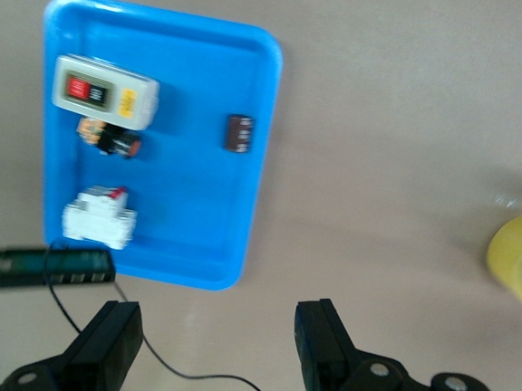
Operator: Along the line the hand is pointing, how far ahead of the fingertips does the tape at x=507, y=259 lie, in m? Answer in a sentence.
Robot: Ignoring sideways offset, the tape at x=507, y=259 is ahead of the fingertips along the approach axis by 0.269 metres.
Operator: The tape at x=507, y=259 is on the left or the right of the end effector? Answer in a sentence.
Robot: With the gripper as reference, the tape at x=507, y=259 sits to the right.
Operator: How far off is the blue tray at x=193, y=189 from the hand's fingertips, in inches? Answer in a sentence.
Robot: The blue tray at x=193, y=189 is located 12.1 inches from the end effector's fingertips.
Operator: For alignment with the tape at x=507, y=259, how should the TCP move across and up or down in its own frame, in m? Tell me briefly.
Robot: Shift 0.343 metres to the right and 0.052 metres down.
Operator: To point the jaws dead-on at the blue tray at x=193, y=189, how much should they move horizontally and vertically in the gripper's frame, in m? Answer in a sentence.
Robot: The gripper should go 0.053 metres to the left and 0.032 metres up.
